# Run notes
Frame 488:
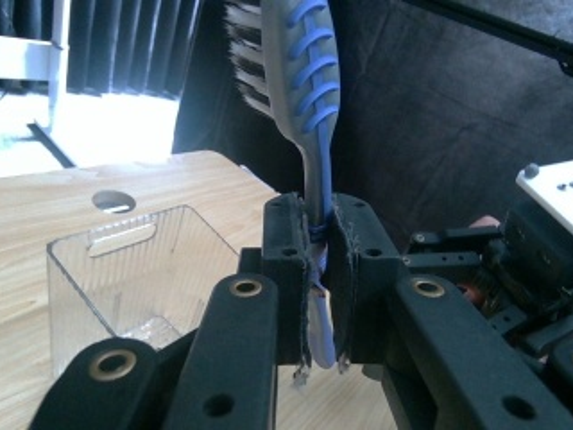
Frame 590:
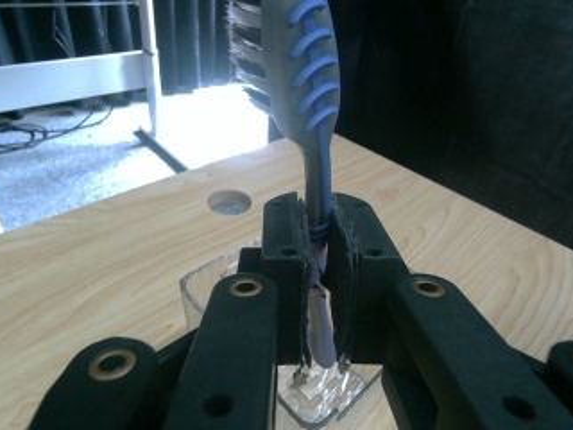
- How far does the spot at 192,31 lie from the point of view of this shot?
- That's 221.2 centimeters.
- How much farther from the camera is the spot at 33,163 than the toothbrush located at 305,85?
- It's 143.9 centimeters deeper.
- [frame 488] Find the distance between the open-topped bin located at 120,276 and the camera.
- Roughly 28.1 centimeters.
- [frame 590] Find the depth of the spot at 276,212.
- 10.1 centimeters.
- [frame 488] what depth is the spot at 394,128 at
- Its depth is about 130.4 centimeters.
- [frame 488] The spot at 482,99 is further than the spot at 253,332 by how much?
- Roughly 108.5 centimeters.
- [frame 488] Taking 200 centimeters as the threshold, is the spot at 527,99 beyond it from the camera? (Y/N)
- N
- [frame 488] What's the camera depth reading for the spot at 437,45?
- That's 117.4 centimeters.
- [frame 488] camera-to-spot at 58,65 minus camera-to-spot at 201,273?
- 118.9 centimeters, approximately.
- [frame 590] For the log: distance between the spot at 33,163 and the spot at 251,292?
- Best guess: 177.9 centimeters.
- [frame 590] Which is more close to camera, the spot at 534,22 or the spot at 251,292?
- The spot at 251,292 is nearer.
